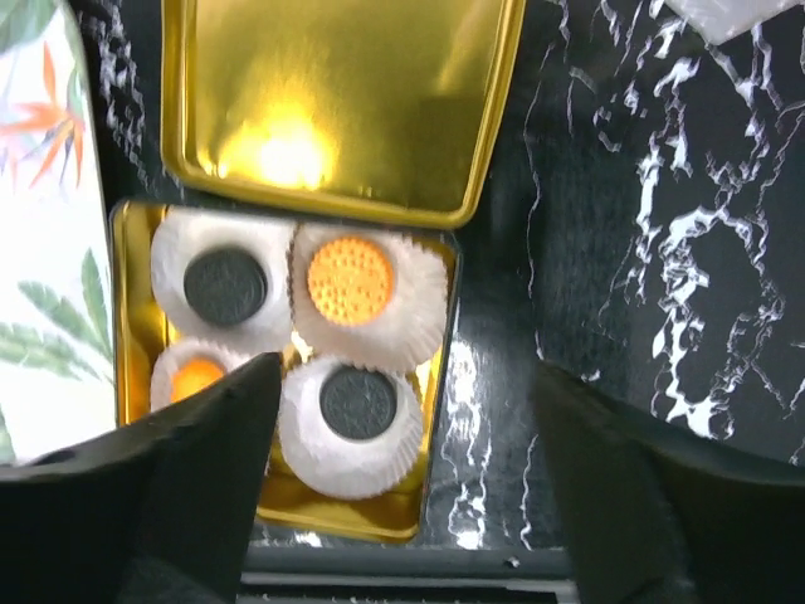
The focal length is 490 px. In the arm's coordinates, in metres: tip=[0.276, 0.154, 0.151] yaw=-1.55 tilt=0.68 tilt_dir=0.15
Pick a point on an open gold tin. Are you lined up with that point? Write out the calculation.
Open gold tin: pixel (359, 519)
Going straight down, the gripper lands at: (428, 299)
Error right in the image: about -0.039 m
Error up in the image: about -0.124 m
Image right, in the arm's axes = (cos(yaw), sin(yaw)) = (cos(-1.55), sin(-1.55)) = (0.021, -1.000)
Image up, in the arm's axes = (-sin(yaw), cos(yaw)) = (1.000, 0.021)
Move = error right * image right + error up * image up = -0.039 * (0.021, -1.000) + (-0.124) * (1.000, 0.021) = (-0.125, 0.036) m
Goal = tip + move = (0.276, 0.154) + (-0.125, 0.036) = (0.151, 0.190) m
Length of the move = sqrt((-0.125)^2 + 0.036^2) = 0.130 m
Lined up (within 0.02 m)? 0.130 >= 0.02, so no
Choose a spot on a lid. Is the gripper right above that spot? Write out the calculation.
Lid: pixel (341, 88)
Going straight down, the gripper lands at: (428, 299)
Error right in the image: about -0.047 m
Error up in the image: about 0.111 m
Image right, in the arm's axes = (cos(yaw), sin(yaw)) = (cos(-1.55), sin(-1.55)) = (0.021, -1.000)
Image up, in the arm's axes = (-sin(yaw), cos(yaw)) = (1.000, 0.021)
Move = error right * image right + error up * image up = -0.047 * (0.021, -1.000) + 0.111 * (1.000, 0.021) = (0.110, 0.049) m
Goal = tip + move = (0.276, 0.154) + (0.110, 0.049) = (0.386, 0.203) m
Length of the move = sqrt(0.110^2 + 0.049^2) = 0.120 m
Lined up (within 0.02 m)? 0.120 >= 0.02, so no
